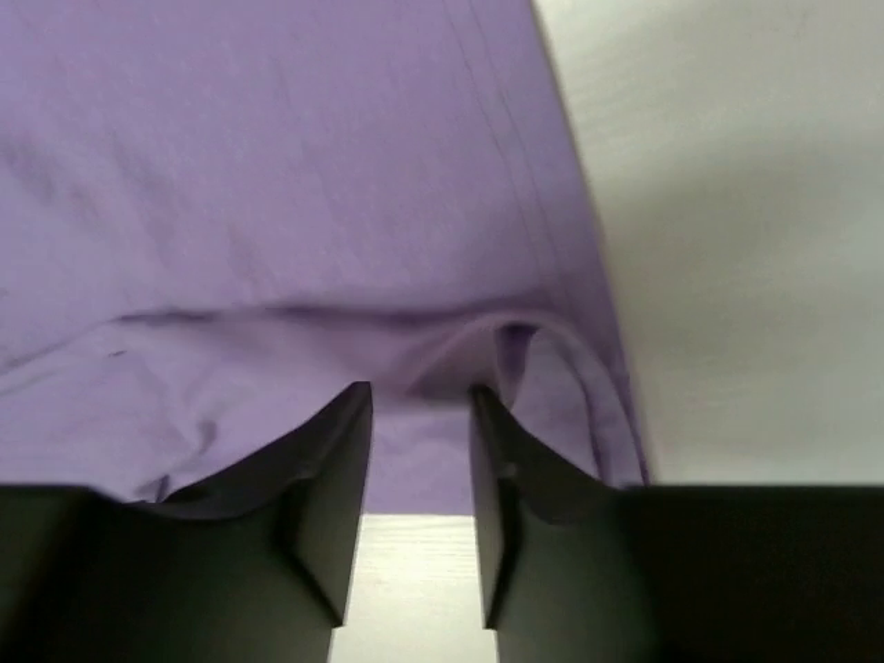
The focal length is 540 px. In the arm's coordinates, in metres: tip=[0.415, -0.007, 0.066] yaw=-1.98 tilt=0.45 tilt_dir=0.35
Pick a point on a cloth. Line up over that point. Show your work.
Cloth: pixel (276, 166)
Going straight down, the gripper lands at: (470, 314)
Error right in the image ≈ -0.071 m
Error up in the image ≈ 0.044 m
Image right, in the arm's axes = (cos(yaw), sin(yaw)) = (cos(-1.98), sin(-1.98)) = (-0.398, -0.917)
Image up, in the arm's axes = (-sin(yaw), cos(yaw)) = (0.917, -0.398)
Move = error right × image right + error up × image up = -0.071 × (-0.398, -0.917) + 0.044 × (0.917, -0.398) = (0.069, 0.048) m
Goal = tip + move = (0.415, -0.007) + (0.069, 0.048) = (0.484, 0.041) m
Length of the move = √(0.069² + 0.048²) = 0.084 m
Lined up before the move (within 0.02 m)? 0.084 ≥ 0.02, so no
